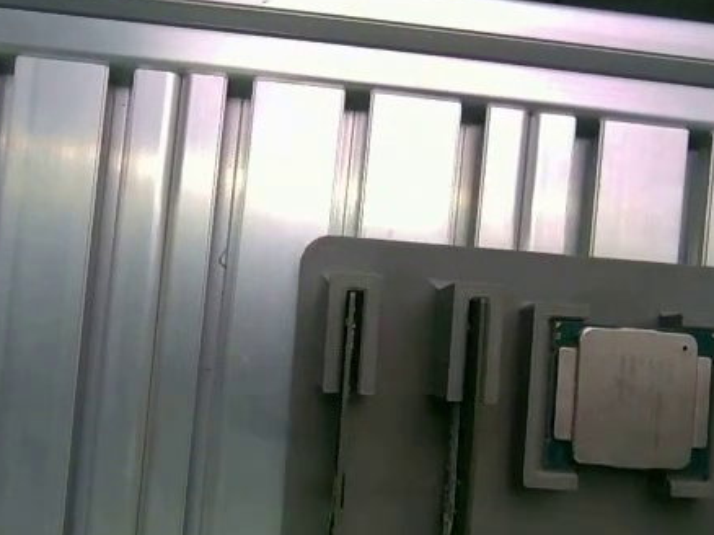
### Do you know how wide the square silver chip at (638, 374) is?
[a] 8.0 centimeters
[b] 3.8 centimeters
b

### Report the depth value at the square silver chip at (638, 374).
[a] 19.7 centimeters
[b] 9.5 centimeters
a

